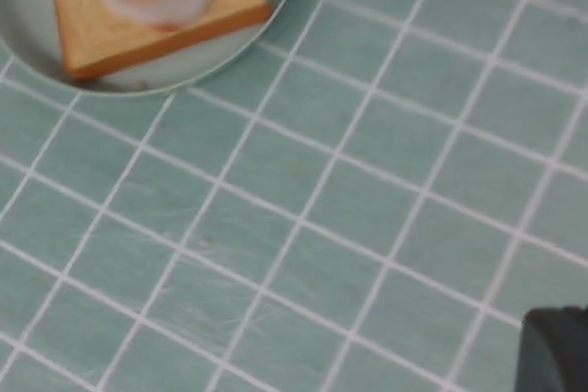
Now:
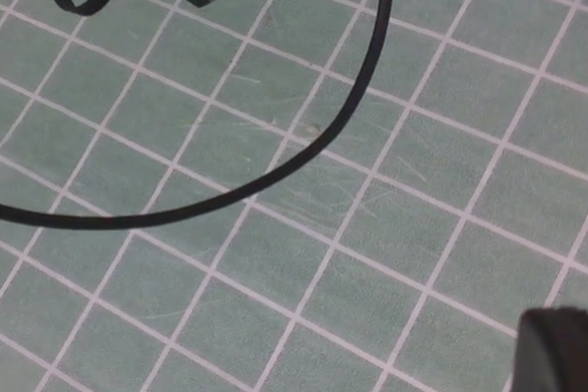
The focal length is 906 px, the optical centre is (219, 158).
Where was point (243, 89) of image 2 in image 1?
[136, 198]
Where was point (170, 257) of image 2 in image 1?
[56, 375]
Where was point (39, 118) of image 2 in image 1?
out of view
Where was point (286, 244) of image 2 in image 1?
[175, 363]
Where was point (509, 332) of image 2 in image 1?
out of view
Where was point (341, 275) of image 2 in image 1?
out of view
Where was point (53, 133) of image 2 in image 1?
out of view
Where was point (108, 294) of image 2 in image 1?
out of view
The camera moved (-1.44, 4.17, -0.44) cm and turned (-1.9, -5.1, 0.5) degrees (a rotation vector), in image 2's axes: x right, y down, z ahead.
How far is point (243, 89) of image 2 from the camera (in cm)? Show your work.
In image 1: (136, 198)
Lens distortion: small
With the camera's turn undone = (136, 198) rotated by (1.9, 5.1, -0.5) degrees = (217, 168)
Disparity in y = 168 - 89 = 79 px
Pixels from centre = 168 - 158 = 10 px
Depth = (focal length · move down - pixels from centre · move ahead) / disparity = (906 · 4.17 - 10 · (-0.44)) / 79 = (3778.02 - (-4.4)) / 79 = 3782.42 / 79 = 47.9 cm
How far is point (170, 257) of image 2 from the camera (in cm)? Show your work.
In image 1: (56, 375)
Lens distortion: small
With the camera's turn undone = (56, 375) rotated by (1.9, 5.1, -0.5) degrees = (141, 342)
Disparity in y = 342 - 257 = 85 px
Pixels from centre = 342 - 158 = 184 px
Depth = (focal length · move down - pixels from centre · move ahead) / disparity = (906 · 4.17 - 184 · (-0.44)) / 85 = (3778.02 - (-80.96)) / 85 = 3858.98 / 85 = 45.4 cm
